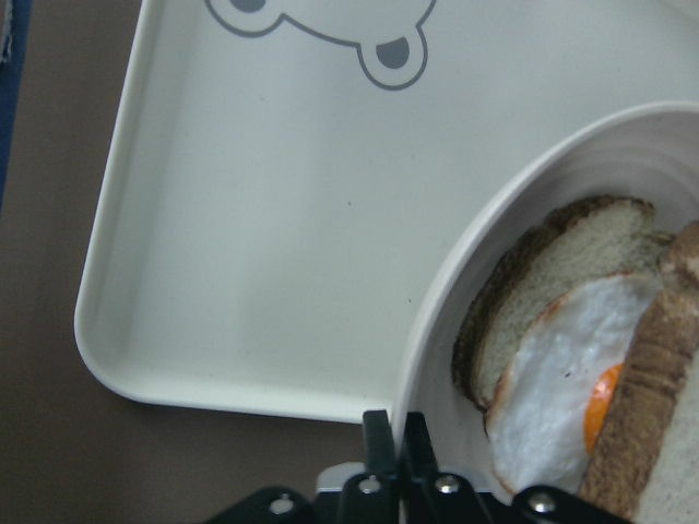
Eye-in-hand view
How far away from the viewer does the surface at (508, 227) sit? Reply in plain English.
Looks like 18.3 cm.

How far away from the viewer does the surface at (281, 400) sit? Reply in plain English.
Looks like 23.5 cm.

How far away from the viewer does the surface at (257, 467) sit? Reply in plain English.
Looks like 24.3 cm.

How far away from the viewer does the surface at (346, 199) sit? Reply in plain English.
Looks like 23.7 cm.

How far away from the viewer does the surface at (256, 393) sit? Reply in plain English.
Looks like 23.1 cm.

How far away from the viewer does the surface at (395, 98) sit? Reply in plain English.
Looks like 23.9 cm.

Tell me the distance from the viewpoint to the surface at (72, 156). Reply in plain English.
Looks like 19.8 cm.

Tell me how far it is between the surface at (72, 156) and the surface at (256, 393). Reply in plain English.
About 12.5 cm.

